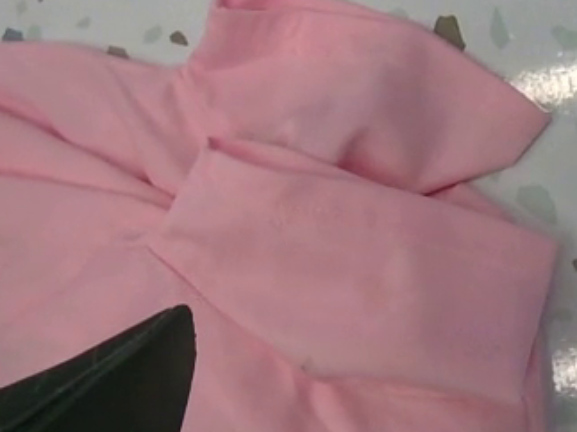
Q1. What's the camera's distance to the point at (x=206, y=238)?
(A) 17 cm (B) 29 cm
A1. (B)

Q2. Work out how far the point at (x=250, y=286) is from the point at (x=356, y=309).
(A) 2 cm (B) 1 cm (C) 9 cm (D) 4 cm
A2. (D)

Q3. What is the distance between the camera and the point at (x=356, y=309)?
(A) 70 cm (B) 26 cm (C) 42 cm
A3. (B)

